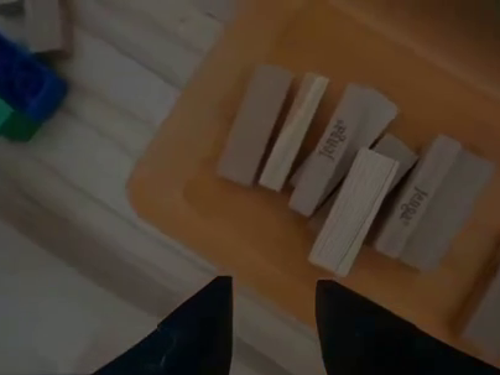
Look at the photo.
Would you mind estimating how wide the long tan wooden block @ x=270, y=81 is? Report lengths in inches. Roughly 0.9 in.
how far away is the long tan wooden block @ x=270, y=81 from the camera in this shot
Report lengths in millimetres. Roughly 249 mm.
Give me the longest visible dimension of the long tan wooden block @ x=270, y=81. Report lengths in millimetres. Roughly 74 mm.
